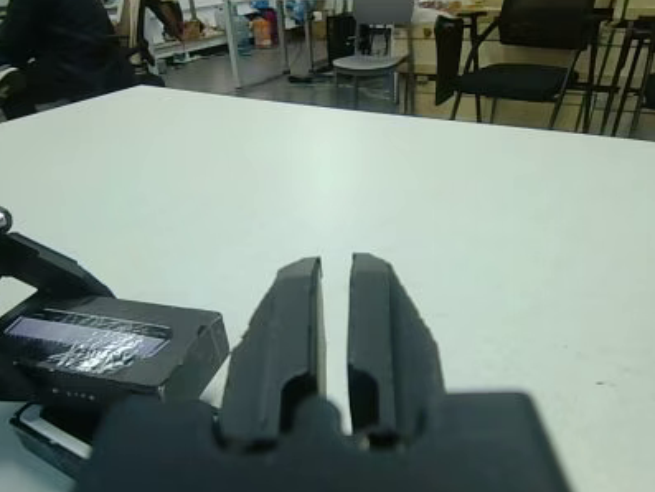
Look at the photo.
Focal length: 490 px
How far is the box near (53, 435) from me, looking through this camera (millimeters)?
209 millimeters.
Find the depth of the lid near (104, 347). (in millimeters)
I'd estimate 223 millimeters.
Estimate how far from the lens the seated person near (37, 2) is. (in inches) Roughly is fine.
Approximately 82 inches.
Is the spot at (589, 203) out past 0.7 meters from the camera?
No.
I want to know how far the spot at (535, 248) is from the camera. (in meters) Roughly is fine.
Roughly 0.37 meters from the viewpoint.
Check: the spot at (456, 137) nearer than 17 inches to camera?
No.
